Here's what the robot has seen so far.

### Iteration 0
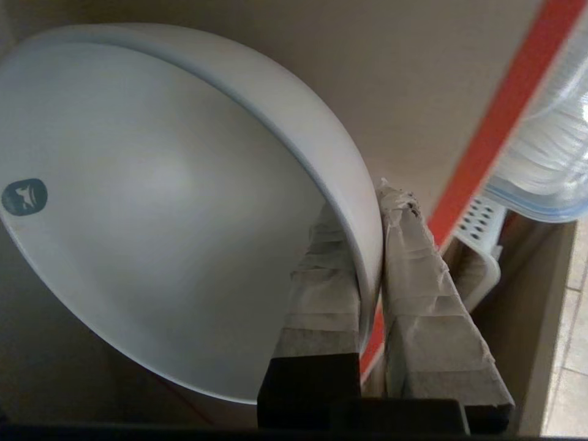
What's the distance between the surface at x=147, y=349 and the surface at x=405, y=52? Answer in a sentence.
The 3D distance between the surface at x=147, y=349 and the surface at x=405, y=52 comes to 14.1cm.
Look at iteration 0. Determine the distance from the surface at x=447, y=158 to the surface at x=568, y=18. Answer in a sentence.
Between the surface at x=447, y=158 and the surface at x=568, y=18, the distance is 4.9cm.

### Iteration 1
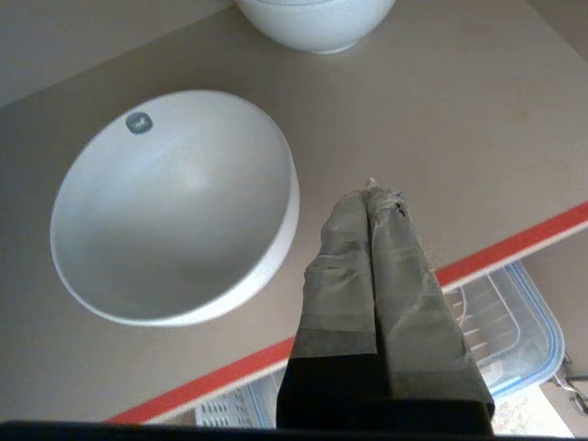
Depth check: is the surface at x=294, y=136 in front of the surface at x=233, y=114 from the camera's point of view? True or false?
False.

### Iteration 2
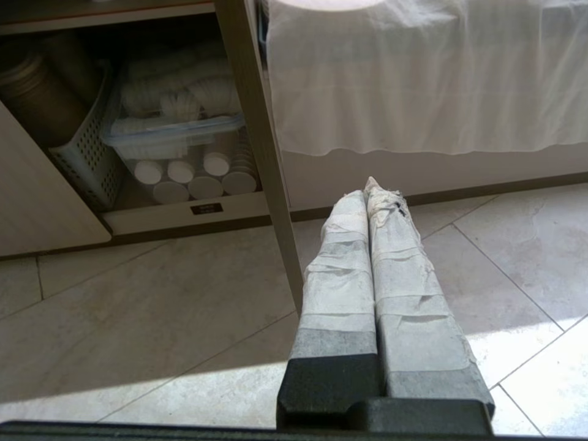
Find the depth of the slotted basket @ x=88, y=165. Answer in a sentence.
The slotted basket @ x=88, y=165 sits 91.7cm from the camera.
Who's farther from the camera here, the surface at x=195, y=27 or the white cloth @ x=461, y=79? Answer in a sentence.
Of the surface at x=195, y=27 and the white cloth @ x=461, y=79, the one sitting further away is the surface at x=195, y=27.
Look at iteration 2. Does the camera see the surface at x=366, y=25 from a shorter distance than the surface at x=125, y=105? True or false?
True.
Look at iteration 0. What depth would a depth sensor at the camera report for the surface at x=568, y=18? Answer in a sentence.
Relative to the camera, the surface at x=568, y=18 sits at a depth of 8.7cm.
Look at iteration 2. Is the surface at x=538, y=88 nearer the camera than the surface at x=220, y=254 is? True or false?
True.
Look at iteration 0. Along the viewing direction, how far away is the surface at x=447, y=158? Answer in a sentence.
The distance from the camera to the surface at x=447, y=158 is 12.4cm.
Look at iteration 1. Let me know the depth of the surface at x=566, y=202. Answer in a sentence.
The distance between the lens and the surface at x=566, y=202 is 20.0cm.
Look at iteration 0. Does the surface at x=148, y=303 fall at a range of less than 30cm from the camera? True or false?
True.
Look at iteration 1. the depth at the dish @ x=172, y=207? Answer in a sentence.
The dish @ x=172, y=207 appears at a camera distance of 22.9cm.
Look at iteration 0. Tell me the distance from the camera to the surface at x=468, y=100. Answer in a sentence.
The surface at x=468, y=100 sits 11.2cm from the camera.
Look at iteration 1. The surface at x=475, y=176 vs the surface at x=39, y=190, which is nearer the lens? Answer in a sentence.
Looking at the surface at x=475, y=176 and the surface at x=39, y=190, what sits nearer the lens is the surface at x=475, y=176.
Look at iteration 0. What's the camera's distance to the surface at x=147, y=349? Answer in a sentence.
Measured from the camera, the surface at x=147, y=349 is 15.7cm away.
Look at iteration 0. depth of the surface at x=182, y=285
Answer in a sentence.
The photo places the surface at x=182, y=285 at a depth of 16.2cm.
